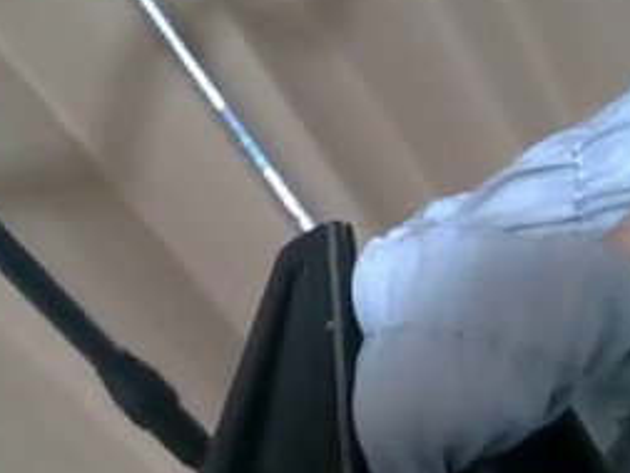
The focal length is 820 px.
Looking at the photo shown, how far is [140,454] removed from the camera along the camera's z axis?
739 mm

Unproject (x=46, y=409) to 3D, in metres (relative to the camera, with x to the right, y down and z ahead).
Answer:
(-0.233, 0.149, 0.689)

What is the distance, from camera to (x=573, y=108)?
2.407 ft

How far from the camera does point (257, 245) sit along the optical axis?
0.70m

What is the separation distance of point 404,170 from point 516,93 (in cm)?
11.8

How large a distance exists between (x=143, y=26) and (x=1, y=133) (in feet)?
0.45

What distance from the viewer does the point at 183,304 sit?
71.4 cm

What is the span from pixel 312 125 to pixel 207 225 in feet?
0.40

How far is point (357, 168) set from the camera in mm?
708

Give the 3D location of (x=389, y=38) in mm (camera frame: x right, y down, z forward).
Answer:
(61, -161, 668)

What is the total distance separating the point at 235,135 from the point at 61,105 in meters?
0.13

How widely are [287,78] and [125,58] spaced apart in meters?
0.13

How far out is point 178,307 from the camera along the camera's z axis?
0.71 m

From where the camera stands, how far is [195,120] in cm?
63.9

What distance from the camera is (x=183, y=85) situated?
2.048 feet

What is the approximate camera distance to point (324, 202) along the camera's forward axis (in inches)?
28.18

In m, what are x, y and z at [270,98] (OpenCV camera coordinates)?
(-0.036, -0.112, 0.665)
